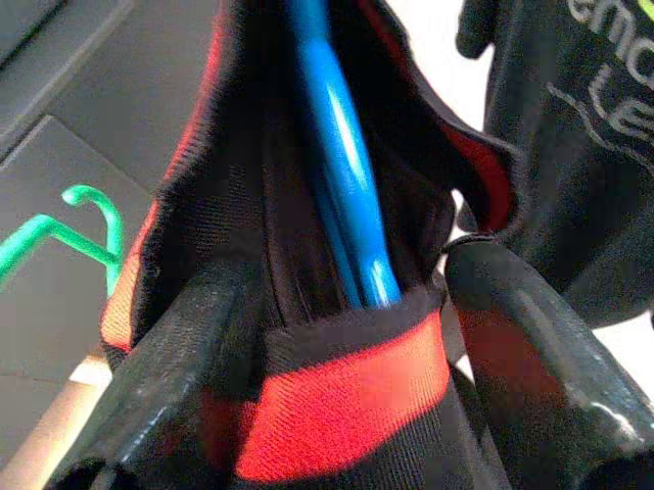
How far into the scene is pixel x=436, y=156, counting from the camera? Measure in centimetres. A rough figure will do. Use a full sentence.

Measured from the camera, pixel x=436, y=156 is 11 centimetres away.

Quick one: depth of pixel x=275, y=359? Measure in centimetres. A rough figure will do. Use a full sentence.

Along the camera's viewing axis, pixel x=275, y=359 is 7 centimetres out.

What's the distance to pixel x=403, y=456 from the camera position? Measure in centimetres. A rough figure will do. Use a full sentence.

From the lens, pixel x=403, y=456 is about 8 centimetres away.

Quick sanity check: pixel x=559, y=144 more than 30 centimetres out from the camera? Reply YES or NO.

YES

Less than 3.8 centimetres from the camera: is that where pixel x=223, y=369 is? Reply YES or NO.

NO

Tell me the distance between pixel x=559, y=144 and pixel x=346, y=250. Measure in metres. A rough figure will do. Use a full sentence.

In the real scene, pixel x=559, y=144 and pixel x=346, y=250 are separated by 0.39 metres, point to point.

